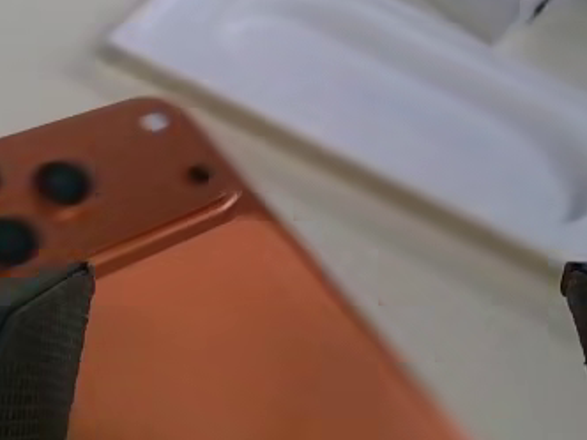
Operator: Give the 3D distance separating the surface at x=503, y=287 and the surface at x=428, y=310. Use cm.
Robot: 2.6 centimetres.
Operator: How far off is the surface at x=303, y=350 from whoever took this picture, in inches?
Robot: 6.0 inches.
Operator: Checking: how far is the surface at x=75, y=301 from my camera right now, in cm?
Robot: 9.7 centimetres.
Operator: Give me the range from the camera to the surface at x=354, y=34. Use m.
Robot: 0.250 metres.
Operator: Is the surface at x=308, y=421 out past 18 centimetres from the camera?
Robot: No.
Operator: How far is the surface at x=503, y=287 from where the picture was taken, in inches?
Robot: 7.6 inches.
